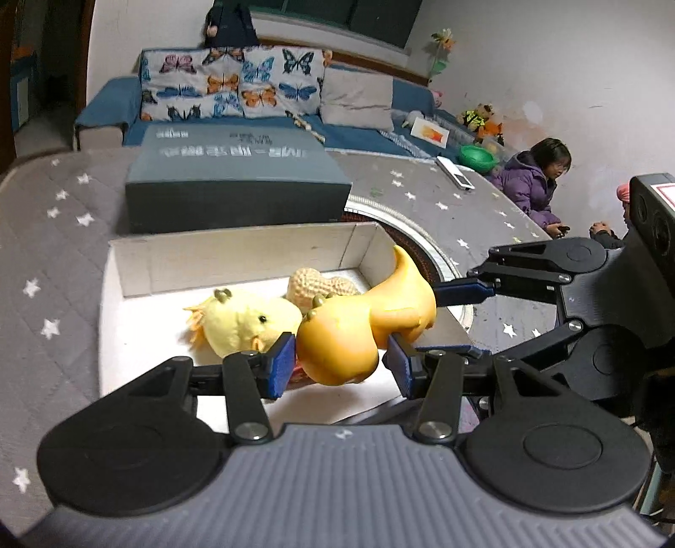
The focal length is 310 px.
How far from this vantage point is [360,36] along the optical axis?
7.912 feet

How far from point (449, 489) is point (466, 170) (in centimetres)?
94.4

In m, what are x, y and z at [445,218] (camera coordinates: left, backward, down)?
(-0.186, -0.564, -0.080)

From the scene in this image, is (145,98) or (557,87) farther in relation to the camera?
(557,87)

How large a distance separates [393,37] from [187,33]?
2.173 meters

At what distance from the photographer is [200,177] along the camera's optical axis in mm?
311

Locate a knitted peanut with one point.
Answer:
(325, 287)

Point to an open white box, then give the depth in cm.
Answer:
(236, 257), 28.6 cm

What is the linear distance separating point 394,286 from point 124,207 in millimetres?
374

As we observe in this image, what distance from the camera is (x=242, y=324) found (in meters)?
0.207

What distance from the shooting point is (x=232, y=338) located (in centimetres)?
20.8

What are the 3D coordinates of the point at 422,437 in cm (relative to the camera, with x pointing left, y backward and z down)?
(-1.6, -5.5, 3.6)

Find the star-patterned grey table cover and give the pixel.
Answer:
[51,253]

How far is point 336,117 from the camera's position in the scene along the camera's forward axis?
190.6cm

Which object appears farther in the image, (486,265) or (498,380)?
(486,265)

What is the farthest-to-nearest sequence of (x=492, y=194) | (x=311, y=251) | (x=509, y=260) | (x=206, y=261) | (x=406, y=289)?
(x=492, y=194) → (x=311, y=251) → (x=206, y=261) → (x=509, y=260) → (x=406, y=289)

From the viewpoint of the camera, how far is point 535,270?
167 millimetres

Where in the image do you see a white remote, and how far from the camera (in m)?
(456, 173), 0.763 m

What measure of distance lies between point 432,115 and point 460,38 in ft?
2.830

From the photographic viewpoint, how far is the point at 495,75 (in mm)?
2051

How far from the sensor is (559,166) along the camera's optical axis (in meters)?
1.308

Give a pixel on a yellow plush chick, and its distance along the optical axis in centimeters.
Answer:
(241,323), 20.8 centimeters

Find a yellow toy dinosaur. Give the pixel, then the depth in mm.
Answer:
(359,325), 148 mm
